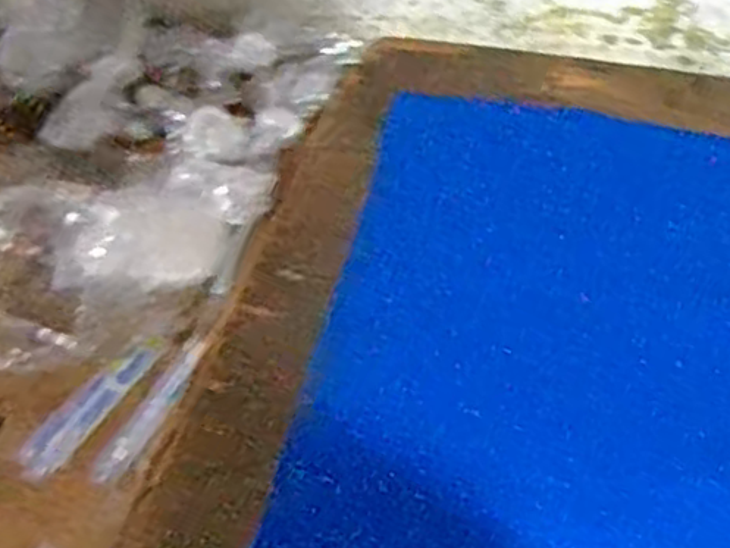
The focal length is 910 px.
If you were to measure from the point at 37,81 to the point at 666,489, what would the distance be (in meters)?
0.681

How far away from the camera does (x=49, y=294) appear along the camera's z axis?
33.64 inches

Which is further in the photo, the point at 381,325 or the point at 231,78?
the point at 231,78

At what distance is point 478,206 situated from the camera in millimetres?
743

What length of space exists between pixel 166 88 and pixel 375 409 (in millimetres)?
403

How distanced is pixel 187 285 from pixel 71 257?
0.106 metres

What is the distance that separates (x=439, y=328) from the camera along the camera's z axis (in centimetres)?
74.9

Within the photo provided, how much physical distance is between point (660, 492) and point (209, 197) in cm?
46.2

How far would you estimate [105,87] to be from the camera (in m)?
0.891

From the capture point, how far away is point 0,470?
764mm

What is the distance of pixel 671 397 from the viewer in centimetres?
74.4

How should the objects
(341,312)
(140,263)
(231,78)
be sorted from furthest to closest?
(231,78), (140,263), (341,312)

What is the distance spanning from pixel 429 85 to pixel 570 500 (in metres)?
0.433

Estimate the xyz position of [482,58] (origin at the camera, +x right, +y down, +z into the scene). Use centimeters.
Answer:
(12.4, -22.7, 94.8)

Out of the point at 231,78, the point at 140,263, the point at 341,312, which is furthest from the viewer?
the point at 231,78

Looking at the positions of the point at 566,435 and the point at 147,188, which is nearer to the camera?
the point at 566,435

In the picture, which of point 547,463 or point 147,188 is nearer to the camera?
point 547,463

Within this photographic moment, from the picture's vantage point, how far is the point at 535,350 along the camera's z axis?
2.485 ft

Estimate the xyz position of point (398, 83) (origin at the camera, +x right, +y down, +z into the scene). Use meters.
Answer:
(0.036, -0.189, 0.909)

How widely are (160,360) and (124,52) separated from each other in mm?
323

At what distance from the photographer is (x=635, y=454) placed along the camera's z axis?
74.1 cm

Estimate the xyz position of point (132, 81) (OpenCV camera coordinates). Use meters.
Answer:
(-0.214, -0.182, 0.916)

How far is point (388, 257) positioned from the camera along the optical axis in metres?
0.733
